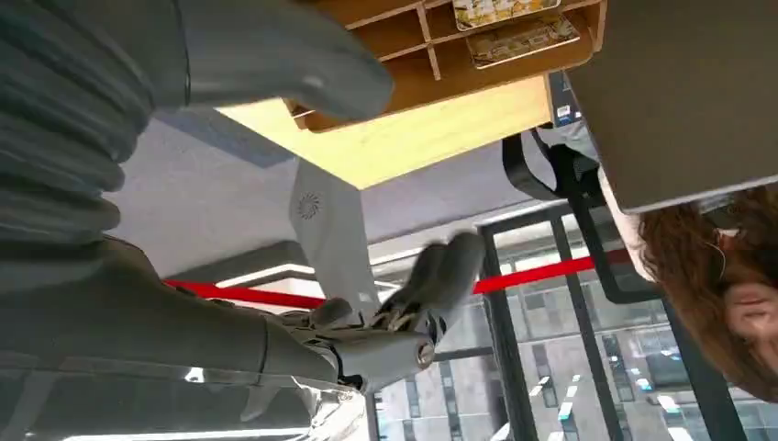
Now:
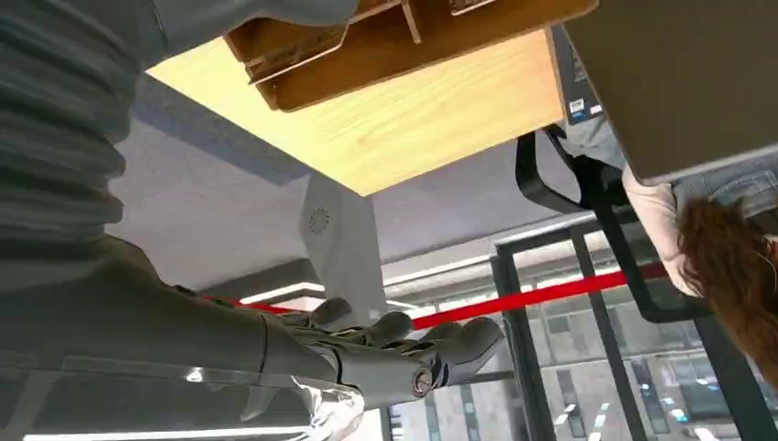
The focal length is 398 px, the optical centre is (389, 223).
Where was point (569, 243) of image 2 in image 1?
[546, 224]
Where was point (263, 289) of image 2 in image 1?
[246, 271]
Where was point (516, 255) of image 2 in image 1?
[496, 236]
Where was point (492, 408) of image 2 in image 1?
[469, 381]
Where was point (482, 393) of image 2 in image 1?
[460, 368]
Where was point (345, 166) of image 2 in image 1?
[347, 163]
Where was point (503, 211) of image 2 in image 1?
[486, 194]
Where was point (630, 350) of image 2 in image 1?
[602, 325]
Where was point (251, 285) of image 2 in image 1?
[233, 267]
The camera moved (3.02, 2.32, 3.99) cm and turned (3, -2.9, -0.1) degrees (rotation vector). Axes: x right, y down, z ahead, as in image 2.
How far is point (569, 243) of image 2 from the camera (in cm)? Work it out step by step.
In image 1: (546, 224)
Lens distortion: small
With the camera's turn undone = (546, 224) rotated by (-3, 2.9, 0.1) degrees = (570, 245)
Parallax in y = 245 − 243 = 2 px, too small to triangulate
Depth by eye ≈ 315.3 cm
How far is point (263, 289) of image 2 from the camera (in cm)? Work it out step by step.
In image 1: (246, 271)
Lens distortion: small
With the camera's turn undone = (246, 271) rotated by (-3, 2.9, 0.1) degrees = (267, 291)
Parallax in x = 267 − 263 = 4 px, too small to triangulate
Depth by eye ≈ 332.5 cm
